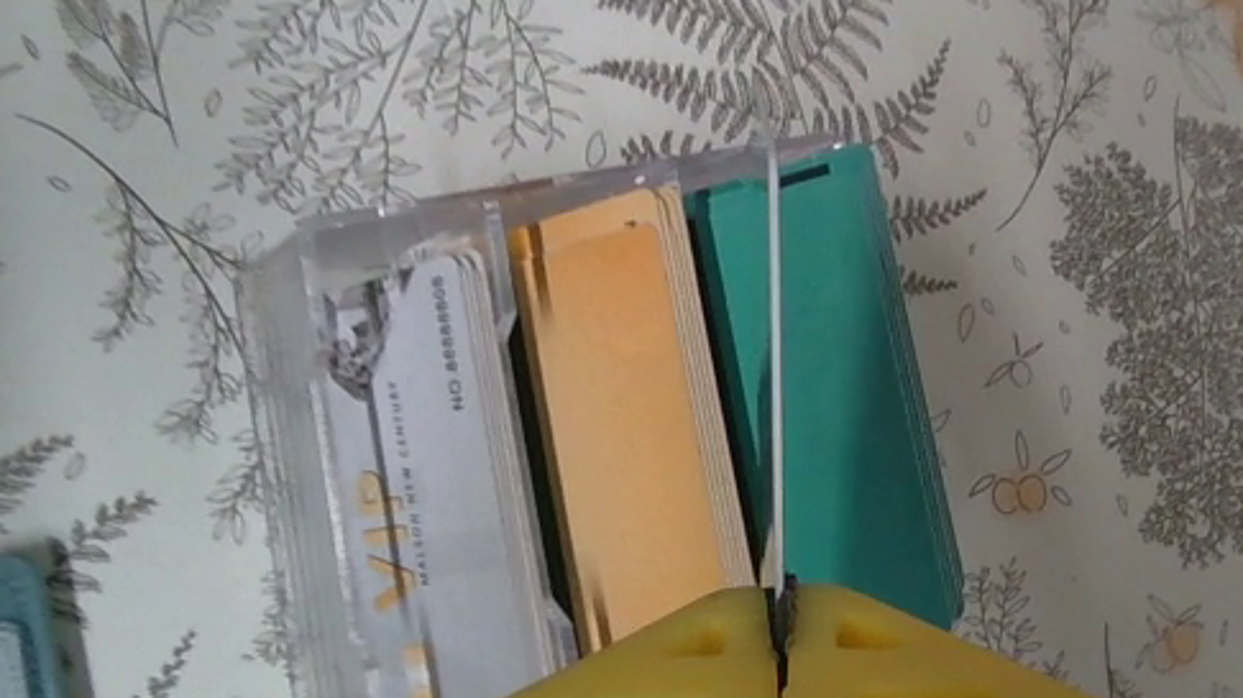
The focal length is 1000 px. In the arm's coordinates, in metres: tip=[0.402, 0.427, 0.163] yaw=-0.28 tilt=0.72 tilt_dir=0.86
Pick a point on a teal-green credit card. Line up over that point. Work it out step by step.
Teal-green credit card: at (868, 517)
Going straight down, the gripper lands at: (588, 557)
Offset right in the image ~ 0.048 m
Offset up in the image ~ 0.007 m
Image right, in the arm's axes = (cos(yaw), sin(yaw)) = (cos(-0.28), sin(-0.28)) = (0.961, -0.276)
Image up, in the arm's axes = (-sin(yaw), cos(yaw)) = (0.276, 0.961)
Move = offset right * image right + offset up * image up = 0.048 * (0.961, -0.276) + 0.007 * (0.276, 0.961) = (0.048, -0.007) m
Target = tip + move = (0.402, 0.427) + (0.048, -0.007) = (0.450, 0.420) m
Length of the move = sqrt(0.048**2 + (-0.007)**2) = 0.049 m
Already lined up (within 0.02 m)? 0.049 >= 0.02, so no
